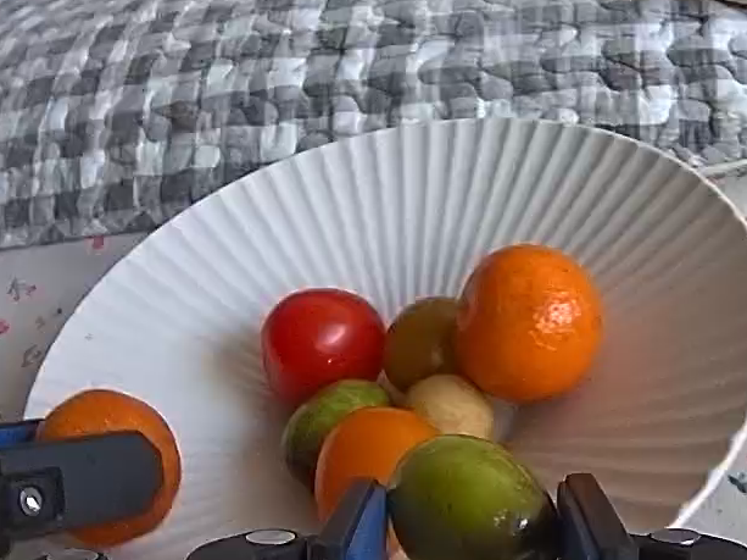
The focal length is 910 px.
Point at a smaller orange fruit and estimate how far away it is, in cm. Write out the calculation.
Location: (531, 308)
Endpoints: (518, 403), (541, 245)
Apparent size = sqrt((541 - 518)**2 + (403 - 245)**2) = 160 px
Physical size ~ 4.2 cm
Depth = focal length * physical size / apparent size = 910 * 4.2 / 160 = 23.9 cm
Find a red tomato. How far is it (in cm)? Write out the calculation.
Location: (322, 336)
Endpoints: (262, 361), (380, 319)
Apparent size = sqrt((380 - 262)**2 + (361 - 319)**2) = 125 px
Physical size ~ 3.7 cm
Depth = focal length * physical size / apparent size = 910 * 3.7 / 125 = 26.9 cm
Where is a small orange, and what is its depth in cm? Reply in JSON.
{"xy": [92, 412], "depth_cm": 19.3}
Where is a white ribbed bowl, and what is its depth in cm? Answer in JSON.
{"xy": [389, 214], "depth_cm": 31.9}
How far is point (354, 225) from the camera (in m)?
0.318
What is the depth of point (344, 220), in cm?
32.0
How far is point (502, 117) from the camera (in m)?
0.323
